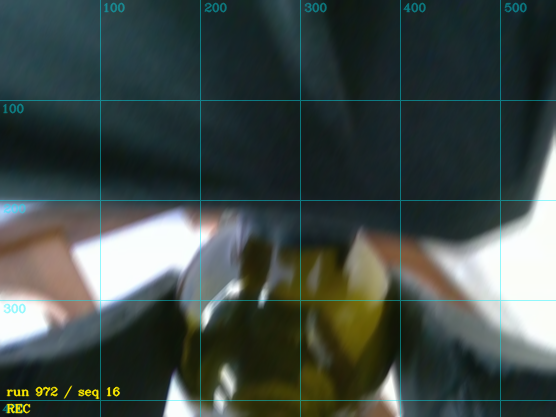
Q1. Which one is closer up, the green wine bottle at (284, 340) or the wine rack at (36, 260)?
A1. That would be the green wine bottle.

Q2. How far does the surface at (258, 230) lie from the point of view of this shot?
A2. The camera is 3.4 inches from the surface at (258, 230).

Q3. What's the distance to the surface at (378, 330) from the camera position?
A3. 3.8 inches.

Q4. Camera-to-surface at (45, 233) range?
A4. I'd say 8.6 inches.

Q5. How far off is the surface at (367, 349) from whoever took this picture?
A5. Depth: 3.7 inches.

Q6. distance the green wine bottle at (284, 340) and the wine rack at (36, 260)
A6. My estimate is 7.0 inches.

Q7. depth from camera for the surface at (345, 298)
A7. The depth is 3.6 inches.

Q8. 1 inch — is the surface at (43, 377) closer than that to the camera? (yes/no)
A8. no

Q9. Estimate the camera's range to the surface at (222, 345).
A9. Approximately 3.6 inches.

